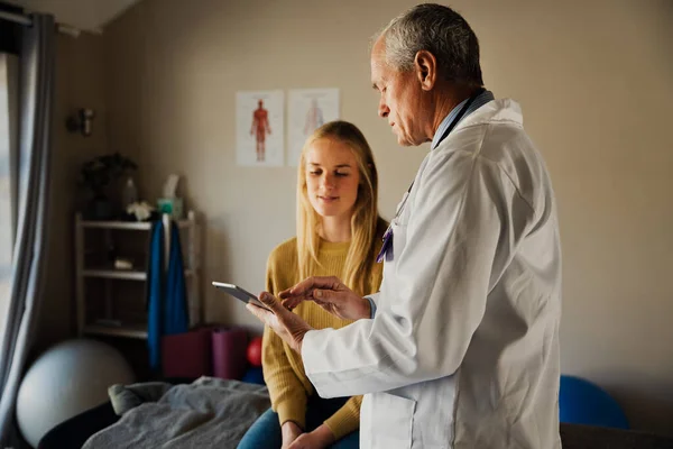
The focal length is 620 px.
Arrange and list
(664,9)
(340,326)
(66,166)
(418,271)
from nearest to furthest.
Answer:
(418,271) < (340,326) < (664,9) < (66,166)

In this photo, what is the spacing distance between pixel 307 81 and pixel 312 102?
4.6 inches

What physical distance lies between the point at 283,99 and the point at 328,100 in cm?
25

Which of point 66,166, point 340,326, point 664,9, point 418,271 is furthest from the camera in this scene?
point 66,166

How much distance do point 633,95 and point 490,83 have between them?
0.60 metres

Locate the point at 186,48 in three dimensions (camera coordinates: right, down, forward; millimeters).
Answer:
(-821, -963, 3412)

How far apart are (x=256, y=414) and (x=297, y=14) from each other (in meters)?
2.02

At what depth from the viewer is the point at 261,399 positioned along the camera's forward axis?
2.26 metres

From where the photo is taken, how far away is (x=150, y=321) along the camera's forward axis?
3.12 m

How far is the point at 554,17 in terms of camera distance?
275 cm

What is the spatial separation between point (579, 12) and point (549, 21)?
0.42 ft

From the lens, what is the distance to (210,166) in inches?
134

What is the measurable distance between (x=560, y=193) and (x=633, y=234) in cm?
35

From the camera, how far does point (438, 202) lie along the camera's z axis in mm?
868

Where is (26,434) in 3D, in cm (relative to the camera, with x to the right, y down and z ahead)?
(-138, 94, 278)

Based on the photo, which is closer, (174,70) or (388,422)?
(388,422)

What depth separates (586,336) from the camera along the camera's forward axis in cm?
281

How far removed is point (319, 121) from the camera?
3152 mm

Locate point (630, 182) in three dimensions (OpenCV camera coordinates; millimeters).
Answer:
(1279, -183, 2701)

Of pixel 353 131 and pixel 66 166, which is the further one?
pixel 66 166

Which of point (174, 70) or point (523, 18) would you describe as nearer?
point (523, 18)

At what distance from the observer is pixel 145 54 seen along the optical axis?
11.4 ft

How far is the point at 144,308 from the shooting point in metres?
3.50
